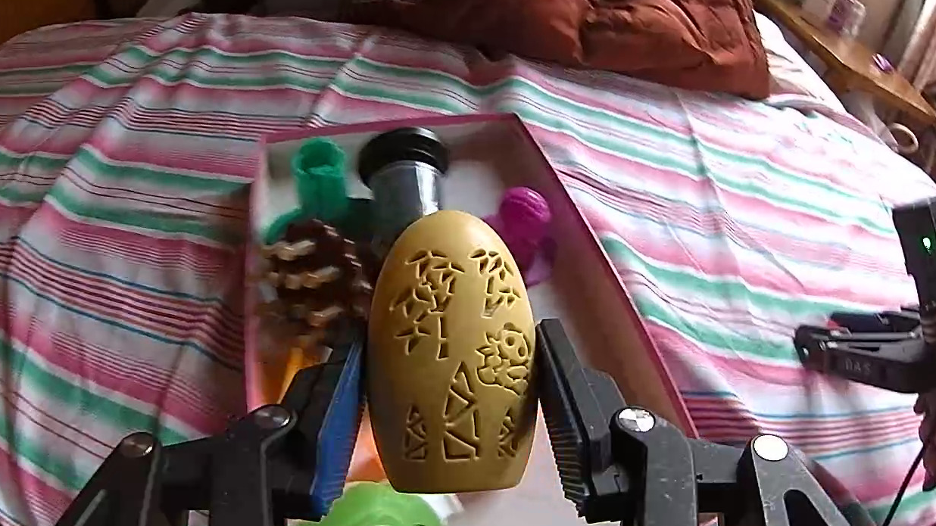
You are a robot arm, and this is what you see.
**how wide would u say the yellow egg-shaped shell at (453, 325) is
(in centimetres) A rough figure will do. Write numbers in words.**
four centimetres

